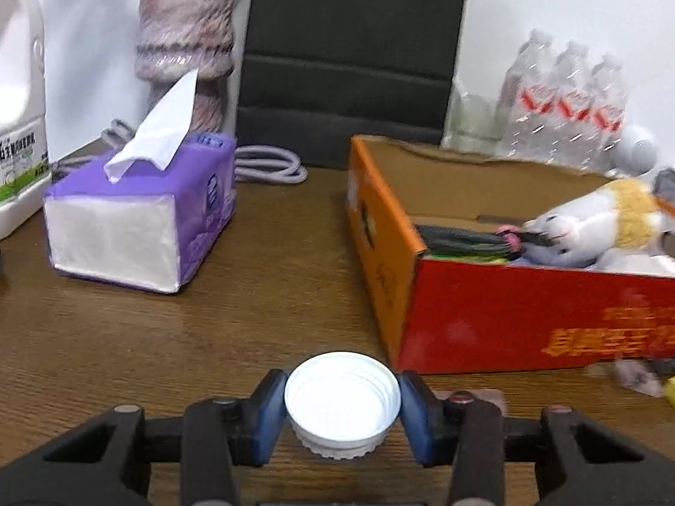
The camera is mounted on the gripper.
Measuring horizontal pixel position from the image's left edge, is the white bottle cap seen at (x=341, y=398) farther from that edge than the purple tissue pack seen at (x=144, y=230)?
yes
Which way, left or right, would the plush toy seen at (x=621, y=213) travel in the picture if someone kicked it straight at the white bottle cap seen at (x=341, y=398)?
left
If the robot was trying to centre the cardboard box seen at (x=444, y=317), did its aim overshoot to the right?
no
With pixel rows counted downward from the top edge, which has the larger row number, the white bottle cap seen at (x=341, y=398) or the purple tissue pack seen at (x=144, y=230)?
the white bottle cap
